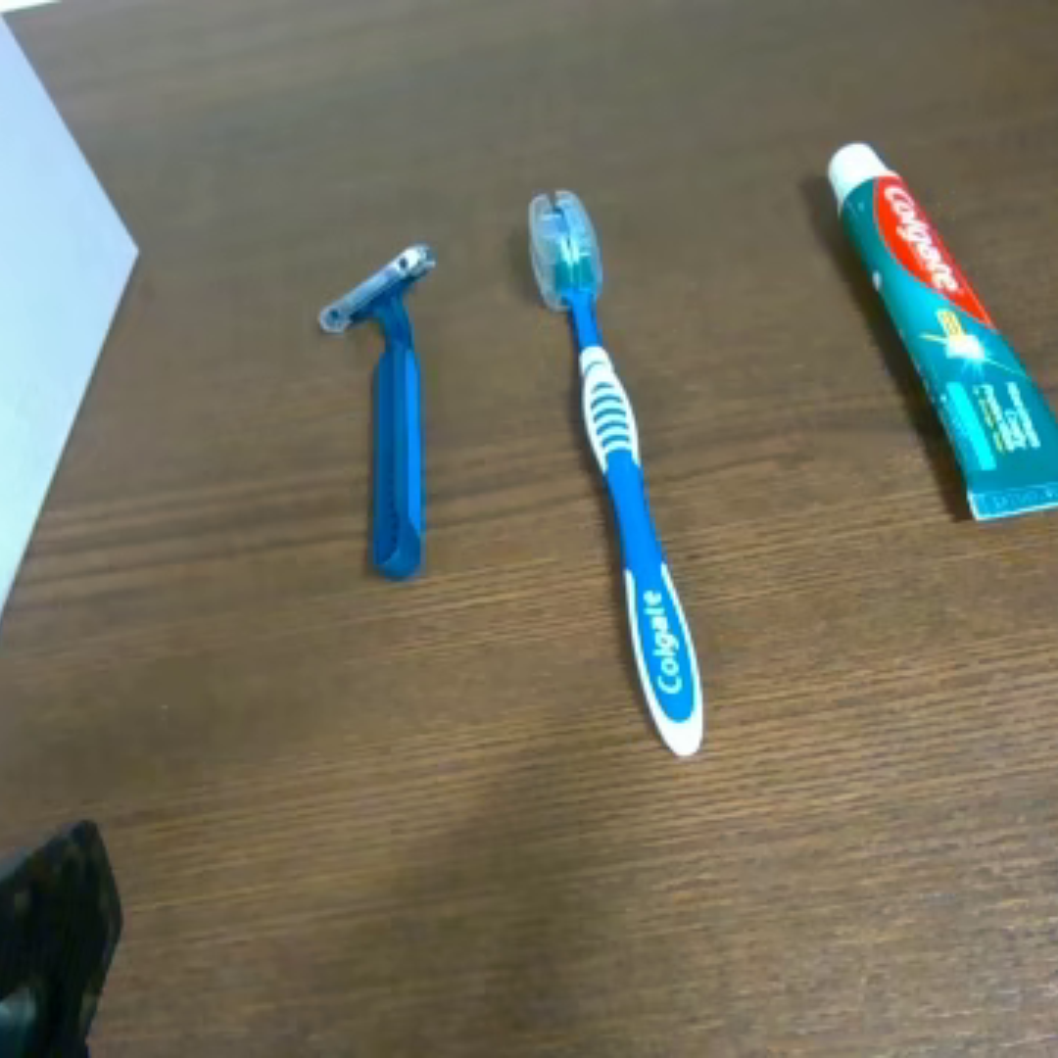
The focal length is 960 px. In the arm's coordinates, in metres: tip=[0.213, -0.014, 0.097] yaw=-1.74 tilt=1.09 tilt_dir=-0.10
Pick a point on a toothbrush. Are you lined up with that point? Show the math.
Toothbrush: pixel (562, 236)
Spot straight below the gripper: below the image
Error right in the image ≈ -0.017 m
Error up in the image ≈ 0.228 m
Image right, in the arm's axes = (cos(yaw), sin(yaw)) = (cos(-1.74), sin(-1.74)) = (-0.168, -0.986)
Image up, in the arm's axes = (-sin(yaw), cos(yaw)) = (0.986, -0.168)
Move = error right * image right + error up * image up = -0.017 * (-0.168, -0.986) + 0.228 * (0.986, -0.168) = (0.228, -0.022) m
Goal = tip + move = (0.213, -0.014) + (0.228, -0.022) = (0.441, -0.036) m
Distance to move = sqrt(0.228^2 + (-0.022)^2) = 0.229 m
Lined up (within 0.02 m)? 0.229 >= 0.02, so no
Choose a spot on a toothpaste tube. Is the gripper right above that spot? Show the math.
Toothpaste tube: pixel (1021, 459)
Spot straight below the gripper: below the image
Error right in the image ≈ 0.102 m
Error up in the image ≈ 0.133 m
Image right, in the arm's axes = (cos(yaw), sin(yaw)) = (cos(-1.74), sin(-1.74)) = (-0.168, -0.986)
Image up, in the arm's axes = (-sin(yaw), cos(yaw)) = (0.986, -0.168)
Move = error right * image right + error up * image up = 0.102 * (-0.168, -0.986) + 0.133 * (0.986, -0.168) = (0.114, -0.123) m
Goal = tip + move = (0.213, -0.014) + (0.114, -0.123) = (0.327, -0.137) m
Distance to move = sqrt(0.114^2 + (-0.123)^2) = 0.168 m
Lined up (within 0.02 m)? 0.168 >= 0.02, so no
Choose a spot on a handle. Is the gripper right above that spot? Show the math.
Handle: pixel (653, 606)
Spot straight below the gripper: below the image
Error right in the image ≈ 0.007 m
Error up in the image ≈ 0.098 m
Image right, in the arm's axes = (cos(yaw), sin(yaw)) = (cos(-1.74), sin(-1.74)) = (-0.168, -0.986)
Image up, in the arm's axes = (-sin(yaw), cos(yaw)) = (0.986, -0.168)
Move = error right * image right + error up * image up = 0.007 * (-0.168, -0.986) + 0.098 * (0.986, -0.168) = (0.095, -0.023) m
Goal = tip + move = (0.213, -0.014) + (0.095, -0.023) = (0.308, -0.037) m
Distance to move = sqrt(0.095^2 + (-0.023)^2) = 0.098 m
Lined up (within 0.02 m)? 0.098 >= 0.02, so no
